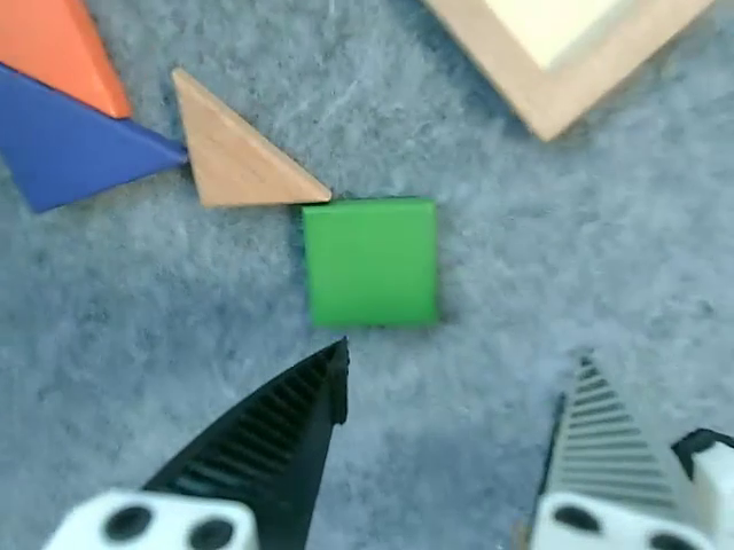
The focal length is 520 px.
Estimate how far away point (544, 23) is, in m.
0.119
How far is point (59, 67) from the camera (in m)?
0.127
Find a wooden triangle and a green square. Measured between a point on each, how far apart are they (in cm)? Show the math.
Wooden triangle: at (235, 160), depth ≈ 13.2 cm
Green square: at (369, 261), depth ≈ 14.0 cm
Gap in the image plane ≈ 4.3 cm
Depth gap = 14.0 - 13.2 = 0.8 cm
Straight-line distance = √(gap in the image plane² + depth gap²) = √(4.3² + 0.8²) = 4.4 cm
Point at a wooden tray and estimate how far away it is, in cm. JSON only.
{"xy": [551, 103], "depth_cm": 12.2}
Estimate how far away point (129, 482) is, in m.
0.190
